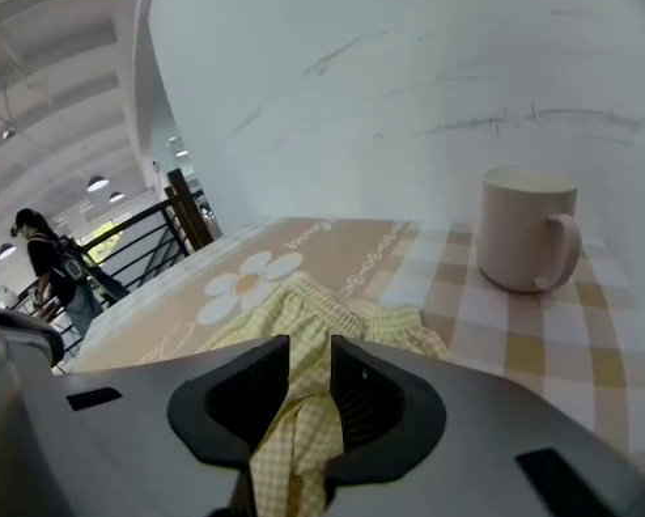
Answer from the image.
Operator: Compute the depth of the point at (164, 327) in camera coordinates.
Robot: That's 239mm.
Operator: Compute the depth of the point at (342, 63) in camera coordinates.
Robot: That's 216mm.
Operator: Compute the depth of the point at (445, 225) in camera coordinates.
Robot: That's 258mm.
Operator: Compute the depth of the point at (275, 259) in camera coordinates.
Robot: That's 330mm.
Operator: Compute the depth of the point at (326, 151) in camera coordinates.
Robot: That's 332mm.
